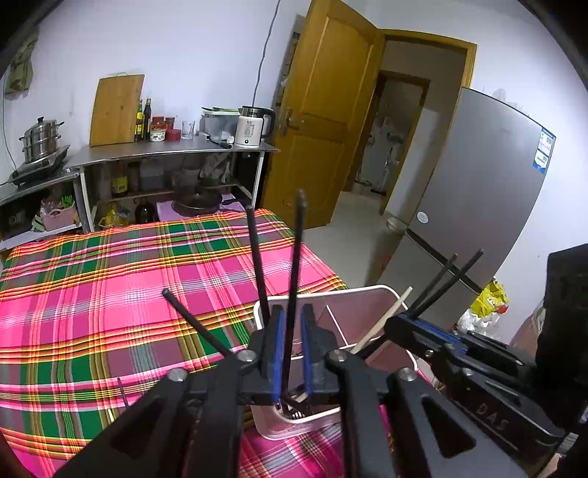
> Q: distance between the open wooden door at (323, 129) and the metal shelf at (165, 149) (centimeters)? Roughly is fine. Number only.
108
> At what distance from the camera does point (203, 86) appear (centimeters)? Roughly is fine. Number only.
109
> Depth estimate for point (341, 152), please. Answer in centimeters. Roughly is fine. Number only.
170
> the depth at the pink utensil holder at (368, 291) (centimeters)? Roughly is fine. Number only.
22
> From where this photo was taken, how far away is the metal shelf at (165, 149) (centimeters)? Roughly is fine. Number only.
90
